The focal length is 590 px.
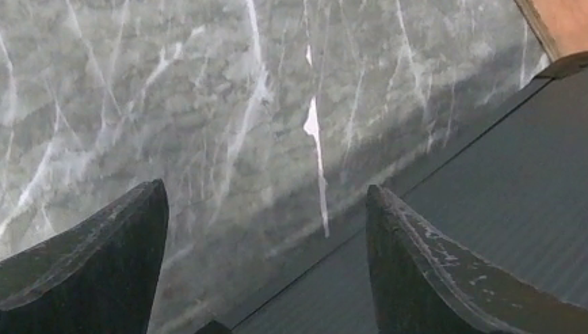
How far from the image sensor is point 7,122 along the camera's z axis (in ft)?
0.788

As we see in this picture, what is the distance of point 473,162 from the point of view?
1.142 ft

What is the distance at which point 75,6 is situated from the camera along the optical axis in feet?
0.826

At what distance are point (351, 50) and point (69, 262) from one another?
10.84 inches

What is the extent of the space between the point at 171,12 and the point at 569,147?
22.8cm

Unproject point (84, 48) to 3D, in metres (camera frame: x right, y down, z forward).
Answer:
(-0.093, -0.053, 0.255)

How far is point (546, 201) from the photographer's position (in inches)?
11.50

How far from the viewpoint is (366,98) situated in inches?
13.94

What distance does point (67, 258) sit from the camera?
9.4 centimetres

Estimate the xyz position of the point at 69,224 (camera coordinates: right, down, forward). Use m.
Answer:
(-0.099, 0.025, 0.259)

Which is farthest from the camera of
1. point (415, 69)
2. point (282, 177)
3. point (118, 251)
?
point (415, 69)

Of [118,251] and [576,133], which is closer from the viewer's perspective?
[118,251]

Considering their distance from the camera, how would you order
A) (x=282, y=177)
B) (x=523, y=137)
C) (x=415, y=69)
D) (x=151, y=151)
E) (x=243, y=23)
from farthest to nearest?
(x=415, y=69) → (x=523, y=137) → (x=282, y=177) → (x=243, y=23) → (x=151, y=151)

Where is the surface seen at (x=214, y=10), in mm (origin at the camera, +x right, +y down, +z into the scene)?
(-40, -79, 291)

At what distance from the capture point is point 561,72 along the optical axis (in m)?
0.413

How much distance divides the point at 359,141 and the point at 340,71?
1.75 inches

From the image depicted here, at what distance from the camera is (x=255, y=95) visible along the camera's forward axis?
0.309m

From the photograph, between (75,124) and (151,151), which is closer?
(75,124)

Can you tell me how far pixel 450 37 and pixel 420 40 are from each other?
0.099ft

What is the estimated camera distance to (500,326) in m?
0.065

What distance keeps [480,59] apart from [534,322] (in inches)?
14.73

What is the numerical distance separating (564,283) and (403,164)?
5.89 inches

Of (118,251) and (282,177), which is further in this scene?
(282,177)
